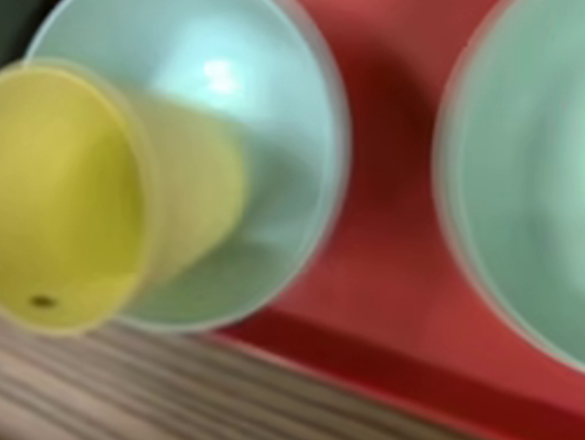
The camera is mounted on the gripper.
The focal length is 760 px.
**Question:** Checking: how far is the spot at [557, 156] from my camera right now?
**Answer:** 24 centimetres

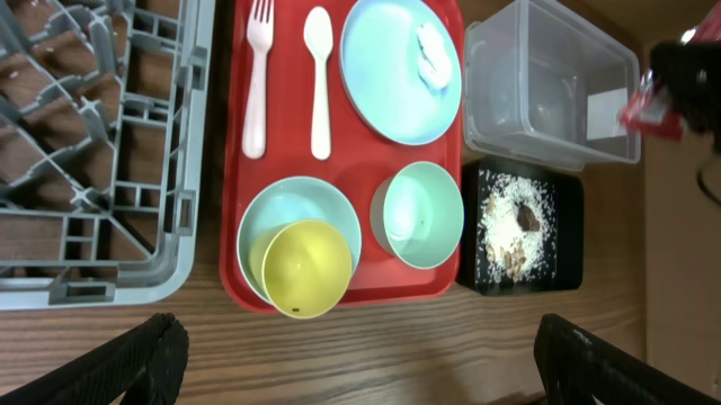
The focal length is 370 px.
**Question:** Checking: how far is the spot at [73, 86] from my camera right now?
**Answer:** 27 centimetres

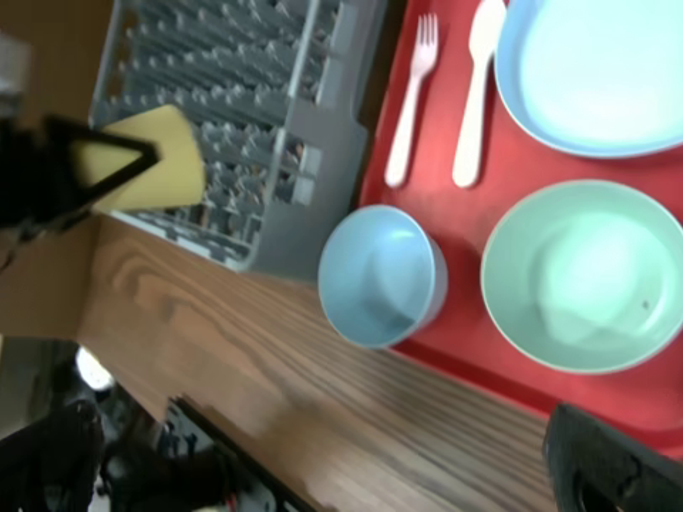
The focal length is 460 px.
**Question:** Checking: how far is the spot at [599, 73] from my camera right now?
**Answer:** 34 centimetres

